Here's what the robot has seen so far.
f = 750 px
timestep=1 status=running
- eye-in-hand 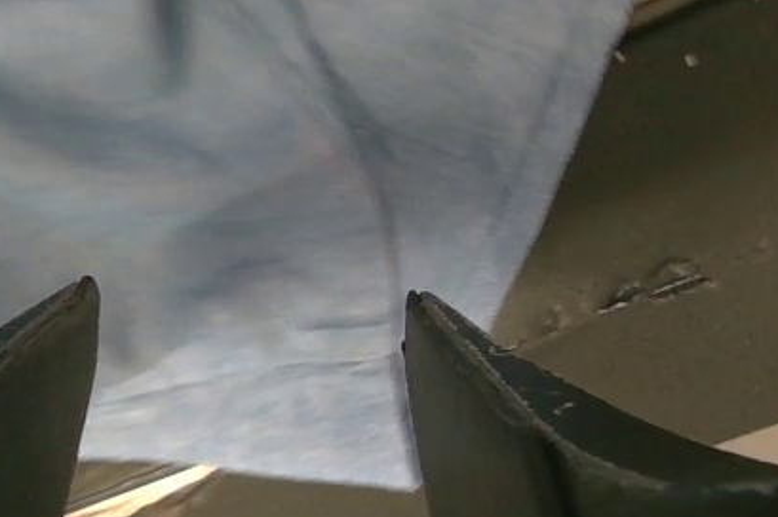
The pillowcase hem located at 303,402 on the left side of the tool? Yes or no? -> No.
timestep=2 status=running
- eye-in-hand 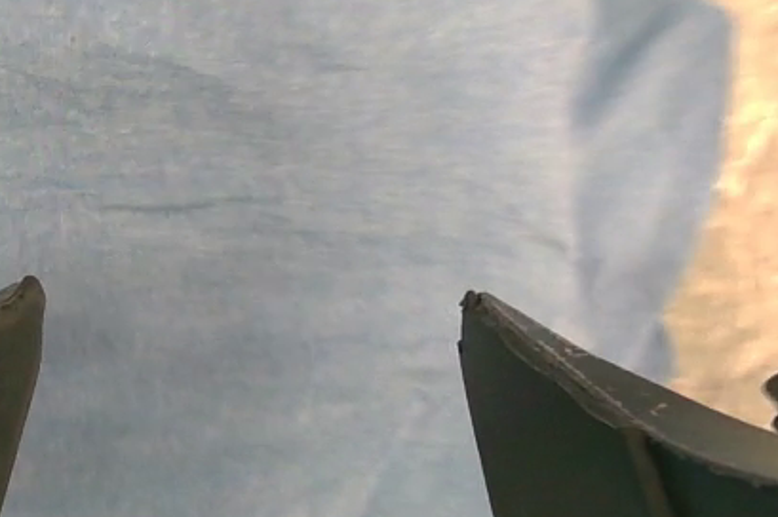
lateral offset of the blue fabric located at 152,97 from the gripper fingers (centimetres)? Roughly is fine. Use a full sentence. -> Seen from the wrist camera, the blue fabric located at 152,97 is offset from the fingertips by 5 cm left.
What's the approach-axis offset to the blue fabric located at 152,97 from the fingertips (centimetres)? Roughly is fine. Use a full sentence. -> In the pointing direction, the distance still to close between the jaws and the blue fabric located at 152,97 is 17 cm.
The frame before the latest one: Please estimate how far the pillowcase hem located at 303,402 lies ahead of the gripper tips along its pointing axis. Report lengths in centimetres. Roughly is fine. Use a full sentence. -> The fingertips would draw even with the pillowcase hem located at 303,402 after a forward move of 1 cm.
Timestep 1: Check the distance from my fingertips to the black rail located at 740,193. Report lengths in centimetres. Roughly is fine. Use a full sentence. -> Measured from the fingertips, the black rail located at 740,193 is 12 cm away.
